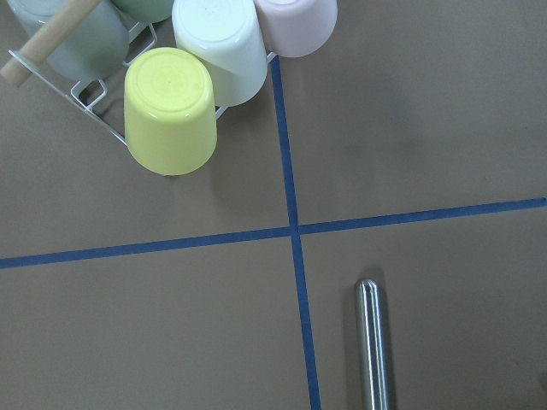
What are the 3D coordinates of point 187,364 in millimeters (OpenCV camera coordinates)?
(-86, 157, 397)

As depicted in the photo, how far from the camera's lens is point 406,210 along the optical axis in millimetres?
413

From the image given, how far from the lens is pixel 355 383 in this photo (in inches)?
15.58

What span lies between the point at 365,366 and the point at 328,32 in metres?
0.31

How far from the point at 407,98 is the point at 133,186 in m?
0.30

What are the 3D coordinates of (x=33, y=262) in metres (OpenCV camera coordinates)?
(-0.246, 0.057, 0.406)

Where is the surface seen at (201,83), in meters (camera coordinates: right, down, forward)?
(-0.049, -0.084, 0.268)

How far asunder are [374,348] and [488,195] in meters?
0.20

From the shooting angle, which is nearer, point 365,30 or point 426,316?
point 426,316

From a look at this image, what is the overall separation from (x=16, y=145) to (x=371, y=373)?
16.93 inches

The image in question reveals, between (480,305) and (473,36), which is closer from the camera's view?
(480,305)

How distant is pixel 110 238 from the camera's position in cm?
40.8

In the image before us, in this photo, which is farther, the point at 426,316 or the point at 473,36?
the point at 473,36

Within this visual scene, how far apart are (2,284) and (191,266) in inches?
7.61

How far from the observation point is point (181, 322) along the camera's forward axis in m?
0.40

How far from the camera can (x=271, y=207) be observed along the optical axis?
41.2cm

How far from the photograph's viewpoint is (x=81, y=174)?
414 millimetres

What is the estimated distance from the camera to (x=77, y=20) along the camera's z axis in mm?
258

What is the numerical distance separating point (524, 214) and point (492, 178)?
0.163ft

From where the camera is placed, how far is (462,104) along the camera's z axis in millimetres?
424

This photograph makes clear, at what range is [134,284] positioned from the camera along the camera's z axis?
0.40 meters
